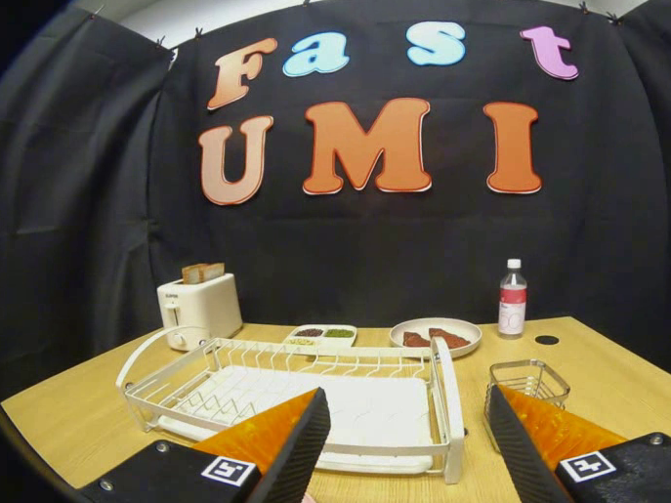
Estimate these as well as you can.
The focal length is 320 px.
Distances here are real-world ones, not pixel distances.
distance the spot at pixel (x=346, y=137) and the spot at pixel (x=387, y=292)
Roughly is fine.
19 in
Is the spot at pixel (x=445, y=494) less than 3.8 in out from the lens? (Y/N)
N
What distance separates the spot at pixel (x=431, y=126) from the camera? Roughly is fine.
30 in
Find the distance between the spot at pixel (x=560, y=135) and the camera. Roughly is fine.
26 in
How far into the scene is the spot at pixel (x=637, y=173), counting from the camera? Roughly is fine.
22 in
